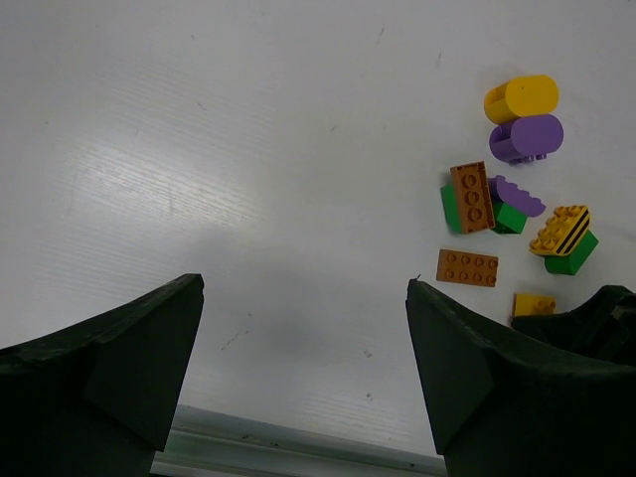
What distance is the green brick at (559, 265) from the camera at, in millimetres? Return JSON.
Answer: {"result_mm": 402}
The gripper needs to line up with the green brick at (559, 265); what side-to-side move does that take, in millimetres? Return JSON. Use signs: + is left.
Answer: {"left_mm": -256}
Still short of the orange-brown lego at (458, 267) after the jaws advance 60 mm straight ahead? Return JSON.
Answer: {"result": true}
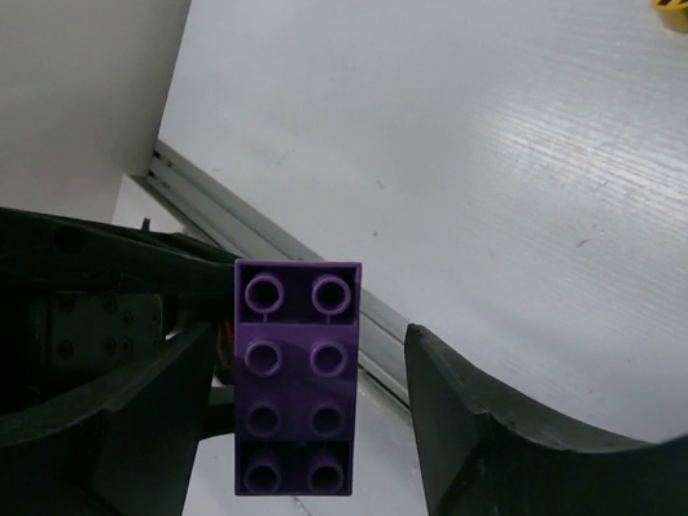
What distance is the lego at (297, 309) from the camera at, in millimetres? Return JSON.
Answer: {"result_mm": 131}
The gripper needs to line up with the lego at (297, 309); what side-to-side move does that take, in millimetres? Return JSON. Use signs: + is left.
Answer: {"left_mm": 2}
